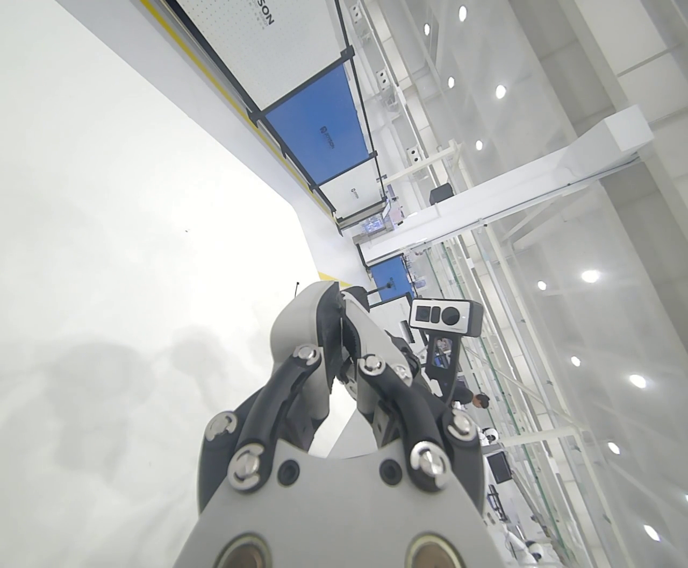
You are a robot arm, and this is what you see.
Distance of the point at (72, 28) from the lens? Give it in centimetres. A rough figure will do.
~23 centimetres
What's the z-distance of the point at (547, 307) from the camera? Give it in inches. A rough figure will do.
~142 inches
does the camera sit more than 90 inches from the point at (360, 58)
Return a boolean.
true
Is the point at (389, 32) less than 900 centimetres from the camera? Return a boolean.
true
